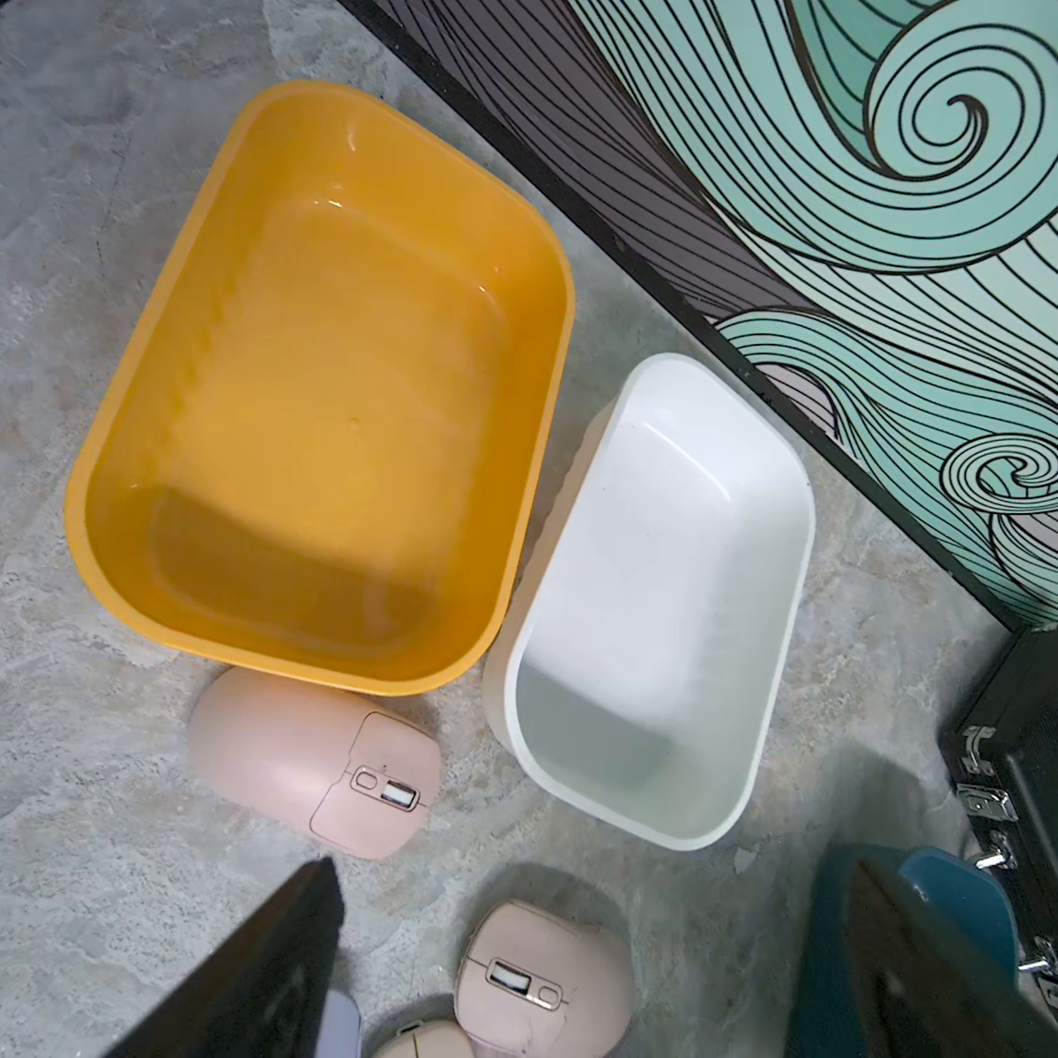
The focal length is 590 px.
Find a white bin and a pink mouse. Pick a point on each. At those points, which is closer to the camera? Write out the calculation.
White bin: pixel (634, 663), depth ≈ 38.0 cm
Pink mouse: pixel (299, 751), depth ≈ 24.9 cm
Comparison: 24.9 < 38.0
Closer: pink mouse
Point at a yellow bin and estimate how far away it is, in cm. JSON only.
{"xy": [305, 472], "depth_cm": 29.5}
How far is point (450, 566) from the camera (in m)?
0.322
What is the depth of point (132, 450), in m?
0.233
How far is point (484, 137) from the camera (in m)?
0.386
